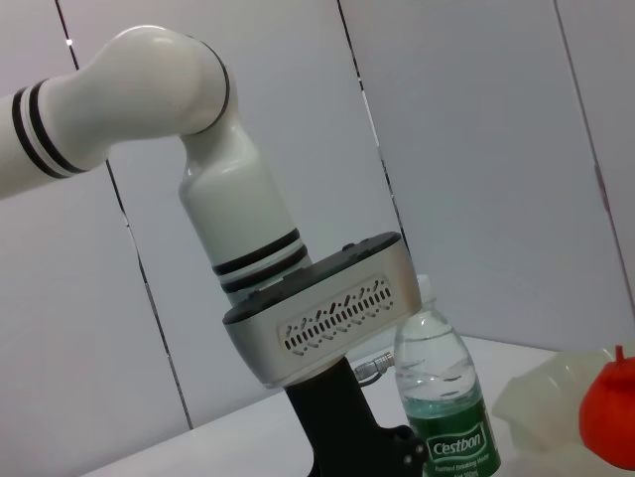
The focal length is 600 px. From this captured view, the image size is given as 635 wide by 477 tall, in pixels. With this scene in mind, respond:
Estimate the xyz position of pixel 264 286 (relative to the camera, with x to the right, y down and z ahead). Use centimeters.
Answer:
(-3.5, 2.8, 35.3)

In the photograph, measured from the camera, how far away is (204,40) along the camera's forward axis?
33.99 inches

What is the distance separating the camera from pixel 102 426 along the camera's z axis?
2.682 feet

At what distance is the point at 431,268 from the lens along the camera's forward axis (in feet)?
3.08

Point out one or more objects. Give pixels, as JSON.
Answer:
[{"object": "clear bottle", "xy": [444, 402]}]

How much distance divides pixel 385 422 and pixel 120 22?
0.62m

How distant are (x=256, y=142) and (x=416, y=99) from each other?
24.0 centimetres

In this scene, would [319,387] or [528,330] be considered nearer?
[319,387]

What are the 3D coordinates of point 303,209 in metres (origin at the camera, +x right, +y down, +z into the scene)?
(-0.032, -0.047, 0.918)

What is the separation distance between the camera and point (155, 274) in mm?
842

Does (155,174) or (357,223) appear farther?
(357,223)

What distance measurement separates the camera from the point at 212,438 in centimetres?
77.8

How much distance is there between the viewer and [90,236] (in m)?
0.81

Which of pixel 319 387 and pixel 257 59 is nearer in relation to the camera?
pixel 319 387

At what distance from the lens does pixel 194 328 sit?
0.86 meters

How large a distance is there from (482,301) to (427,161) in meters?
0.21

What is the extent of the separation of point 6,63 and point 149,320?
1.249 ft

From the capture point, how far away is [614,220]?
2.002 feet
